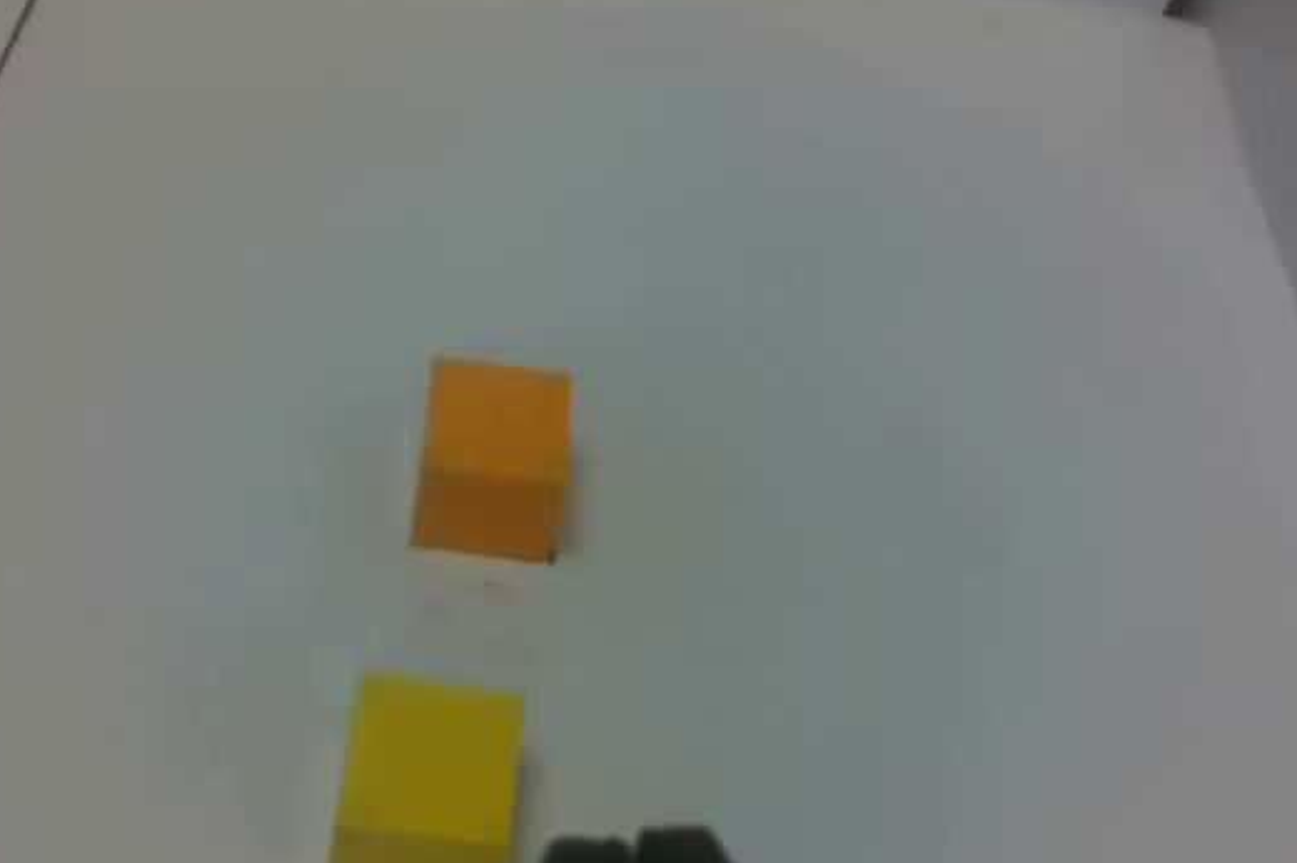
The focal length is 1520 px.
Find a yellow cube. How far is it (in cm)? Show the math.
Position in the image: (432, 752)
Edge pixels: (343, 780), (513, 804)
Size in the image = sqrt((513 - 343)**2 + (804 - 780)**2) = 172 px
Actual size ~ 4.1 cm
Distance = focal length * actual size / size in the image = 1520 * 4.1 / 172 = 36.2 cm
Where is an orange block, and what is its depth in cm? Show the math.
Position in the image: (495, 462)
Edge pixels: (484, 555), (507, 365)
Size in the image = sqrt((507 - 484)**2 + (555 - 365)**2) = 191 px
Actual size ~ 5.6 cm
Distance = focal length * actual size / size in the image = 1520 * 5.6 / 191 = 44.6 cm
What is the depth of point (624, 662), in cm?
43.4
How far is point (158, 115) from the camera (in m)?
0.537
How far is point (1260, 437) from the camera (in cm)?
54.8
